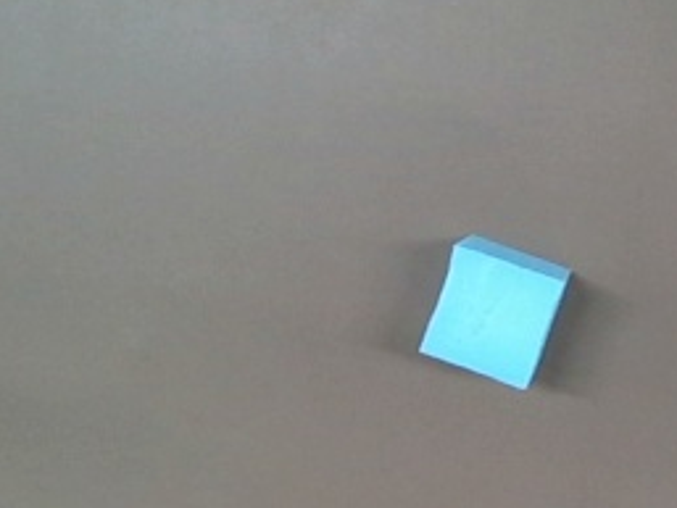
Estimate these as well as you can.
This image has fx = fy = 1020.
### What distance separates the blue block near (496, 314) from point (188, 6) in mm? No need to be exact. Answer in JSON.
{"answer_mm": 257}

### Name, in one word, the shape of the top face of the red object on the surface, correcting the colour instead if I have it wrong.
Blue

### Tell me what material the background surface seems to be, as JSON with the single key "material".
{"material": "wood or wood-look laminate"}

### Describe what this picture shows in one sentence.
A light blue, square block that looks like a pad of sticky notes lies on a plain brownish-grey surface, toward the lower right of the view.

